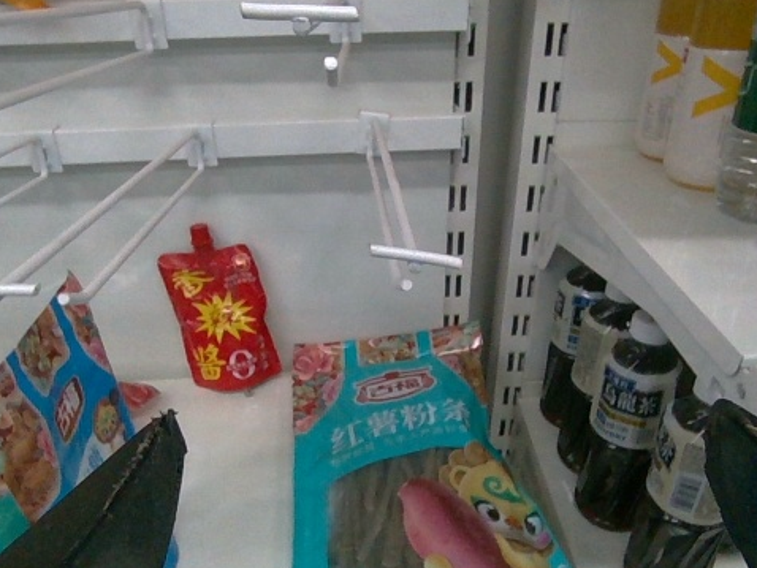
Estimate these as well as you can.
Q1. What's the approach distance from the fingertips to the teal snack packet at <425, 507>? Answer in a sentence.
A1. The remaining forward travel before the fingers are even with the teal snack packet at <425, 507> is 9.8 in.

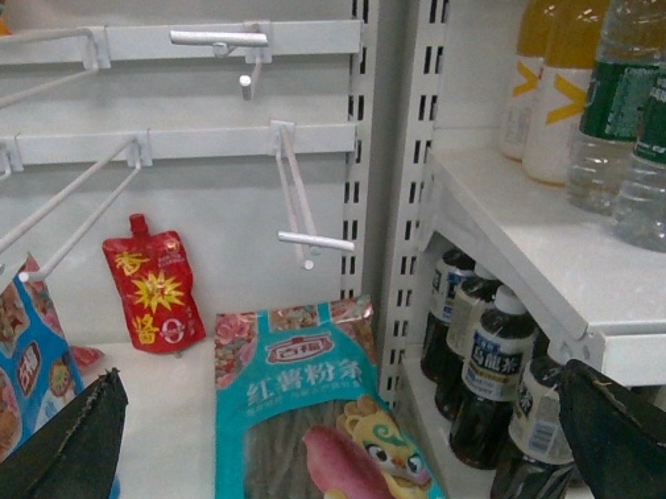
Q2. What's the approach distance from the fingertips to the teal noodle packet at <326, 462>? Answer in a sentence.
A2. The remaining forward travel before the fingers are even with the teal noodle packet at <326, 462> is 9.3 in.

